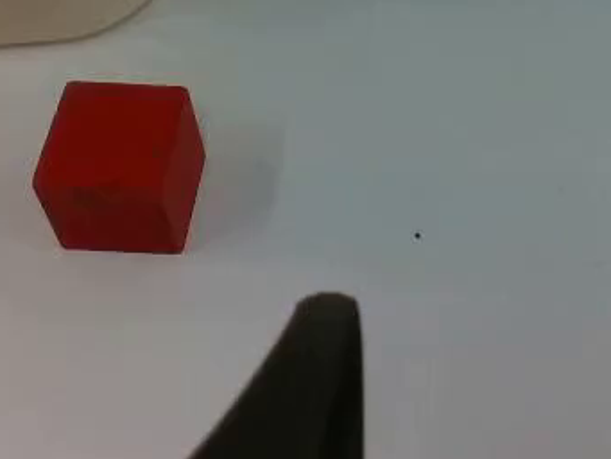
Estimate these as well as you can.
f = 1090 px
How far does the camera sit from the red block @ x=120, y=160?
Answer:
about 40.8 cm
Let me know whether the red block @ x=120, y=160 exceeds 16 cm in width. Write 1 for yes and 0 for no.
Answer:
0
